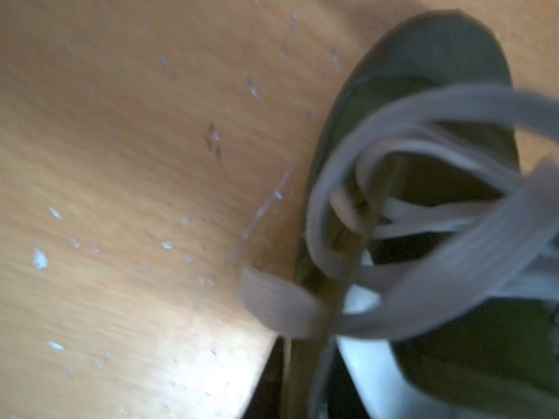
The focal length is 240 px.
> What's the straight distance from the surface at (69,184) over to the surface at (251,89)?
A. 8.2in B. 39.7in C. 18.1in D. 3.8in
D
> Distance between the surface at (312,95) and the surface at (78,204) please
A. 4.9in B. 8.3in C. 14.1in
A
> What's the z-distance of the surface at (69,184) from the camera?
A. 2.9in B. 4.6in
B
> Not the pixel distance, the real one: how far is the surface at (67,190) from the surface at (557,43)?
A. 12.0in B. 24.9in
A
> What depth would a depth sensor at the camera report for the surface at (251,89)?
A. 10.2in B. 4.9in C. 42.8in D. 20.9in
B
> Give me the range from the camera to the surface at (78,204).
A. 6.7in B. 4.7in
B
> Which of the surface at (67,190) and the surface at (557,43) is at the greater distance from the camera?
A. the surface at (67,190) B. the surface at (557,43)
B
